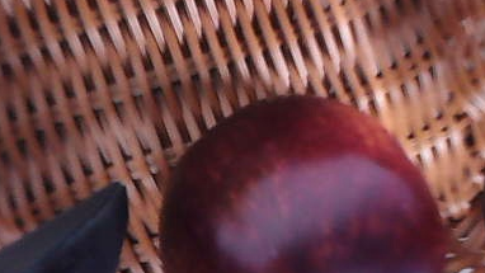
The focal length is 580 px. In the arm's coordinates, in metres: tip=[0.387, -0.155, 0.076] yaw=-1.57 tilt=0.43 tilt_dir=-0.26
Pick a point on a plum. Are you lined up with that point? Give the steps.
Plum: at (305, 229)
Spot straight below the gripper: (312, 195)
Error right in the image ≈ -0.003 m
Error up in the image ≈ -0.003 m
Image right, in the arm's axes = (cos(yaw), sin(yaw)) = (cos(-1.57), sin(-1.57)) = (0.001, -1.000)
Image up, in the arm's axes = (-sin(yaw), cos(yaw)) = (1.000, 0.001)
Move = error right · image right + error up · image up = -0.003 · (0.001, -1.000) + (-0.003) · (1.000, 0.001) = (-0.003, 0.003) m
Goal = tip + move = (0.387, -0.155) + (-0.003, 0.003) = (0.384, -0.152) m
Length of the move = √((-0.003)² + 0.003²) = 0.004 m
Lined up (within 0.02 m)? 0.004 < 0.02, so yes
